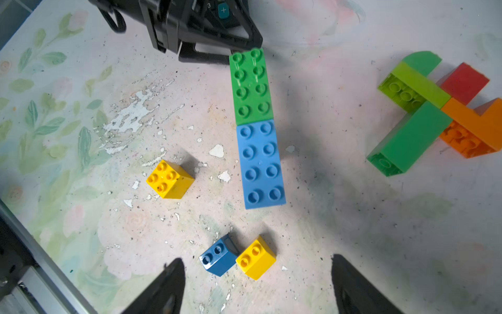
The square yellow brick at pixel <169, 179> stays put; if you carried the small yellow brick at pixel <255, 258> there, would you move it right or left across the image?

Left

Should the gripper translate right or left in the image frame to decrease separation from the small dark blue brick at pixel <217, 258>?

Left

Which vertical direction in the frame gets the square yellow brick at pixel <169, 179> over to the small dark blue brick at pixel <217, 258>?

Down

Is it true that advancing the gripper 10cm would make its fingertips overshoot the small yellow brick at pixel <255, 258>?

Yes

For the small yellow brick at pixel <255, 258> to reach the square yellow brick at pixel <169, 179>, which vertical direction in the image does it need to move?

Up

